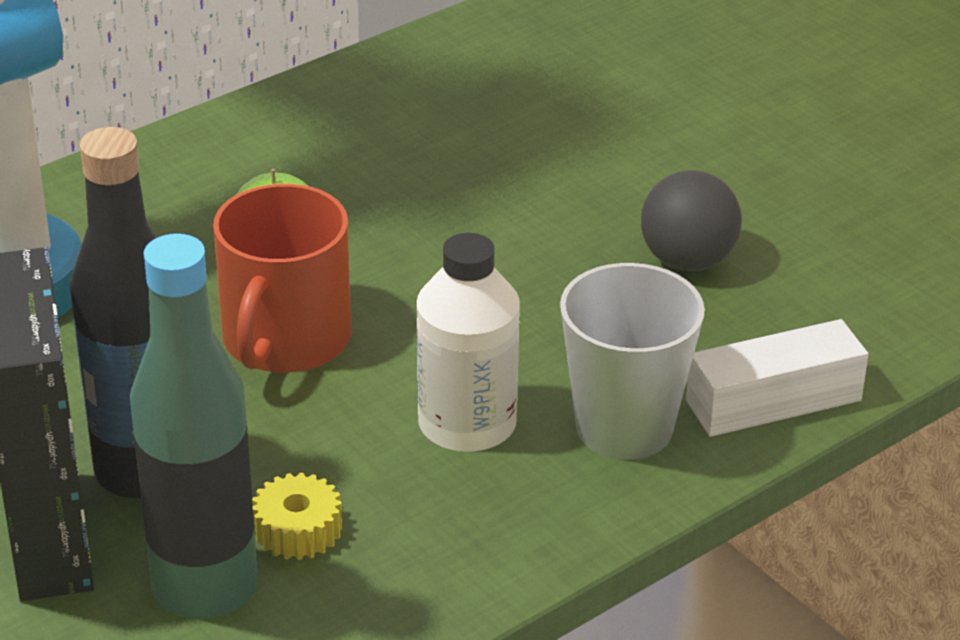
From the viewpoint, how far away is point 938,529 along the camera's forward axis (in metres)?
2.097

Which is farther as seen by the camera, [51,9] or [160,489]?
[51,9]

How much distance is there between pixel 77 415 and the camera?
139.2 centimetres

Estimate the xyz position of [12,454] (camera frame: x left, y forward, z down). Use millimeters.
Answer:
(247, 1200, 71)

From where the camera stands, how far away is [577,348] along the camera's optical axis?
4.325 feet

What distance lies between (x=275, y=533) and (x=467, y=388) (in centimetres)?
14.5

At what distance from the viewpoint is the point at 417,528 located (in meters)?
1.317

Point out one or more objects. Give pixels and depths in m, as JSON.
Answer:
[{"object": "cup", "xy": [629, 381], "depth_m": 1.315}, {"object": "bottle", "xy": [467, 349], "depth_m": 1.320}]

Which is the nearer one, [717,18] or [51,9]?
[51,9]

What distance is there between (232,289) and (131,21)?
4.501 feet

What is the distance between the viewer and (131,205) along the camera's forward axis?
122.7 centimetres

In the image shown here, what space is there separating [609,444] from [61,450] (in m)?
0.336

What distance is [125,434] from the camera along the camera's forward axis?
4.275 ft

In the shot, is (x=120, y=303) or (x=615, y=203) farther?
(x=615, y=203)

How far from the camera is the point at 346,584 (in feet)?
4.201

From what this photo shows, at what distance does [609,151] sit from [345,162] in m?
0.188

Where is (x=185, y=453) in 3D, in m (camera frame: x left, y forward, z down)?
(0.153, 1.182, 0.069)

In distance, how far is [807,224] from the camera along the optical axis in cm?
155.5
